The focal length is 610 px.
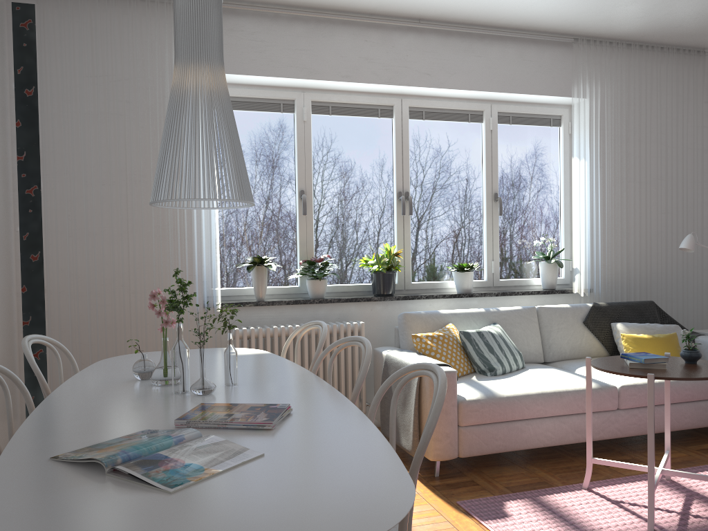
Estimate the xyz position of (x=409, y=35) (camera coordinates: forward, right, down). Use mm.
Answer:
(4417, 401, -1734)

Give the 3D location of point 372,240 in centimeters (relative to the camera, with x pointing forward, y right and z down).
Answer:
(464, 14, -27)

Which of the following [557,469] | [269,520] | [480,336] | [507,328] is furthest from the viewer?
[507,328]

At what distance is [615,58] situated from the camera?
4.82m

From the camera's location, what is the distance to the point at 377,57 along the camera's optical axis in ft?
14.3

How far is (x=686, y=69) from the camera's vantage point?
5.04 metres

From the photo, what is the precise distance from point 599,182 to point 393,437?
12.5 feet

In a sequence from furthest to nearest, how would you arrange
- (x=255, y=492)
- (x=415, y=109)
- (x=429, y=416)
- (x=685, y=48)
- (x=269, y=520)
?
(x=685, y=48)
(x=415, y=109)
(x=429, y=416)
(x=255, y=492)
(x=269, y=520)

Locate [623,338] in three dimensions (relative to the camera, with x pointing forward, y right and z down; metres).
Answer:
(4.24, 1.87, 0.43)

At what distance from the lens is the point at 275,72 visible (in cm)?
414

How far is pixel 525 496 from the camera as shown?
10.0 ft

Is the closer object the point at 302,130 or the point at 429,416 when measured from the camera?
the point at 429,416

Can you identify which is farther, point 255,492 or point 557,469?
point 557,469

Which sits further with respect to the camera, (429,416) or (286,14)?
(286,14)

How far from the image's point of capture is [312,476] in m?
1.24

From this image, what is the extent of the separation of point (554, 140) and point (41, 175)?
3.84 m

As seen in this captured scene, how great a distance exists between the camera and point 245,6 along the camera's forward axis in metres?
4.00

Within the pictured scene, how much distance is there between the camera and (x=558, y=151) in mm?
5094

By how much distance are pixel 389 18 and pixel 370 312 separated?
82.4 inches

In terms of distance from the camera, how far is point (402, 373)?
5.84ft

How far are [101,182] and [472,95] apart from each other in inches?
109

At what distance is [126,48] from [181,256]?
4.36 ft

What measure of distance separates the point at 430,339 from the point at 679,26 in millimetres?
3104
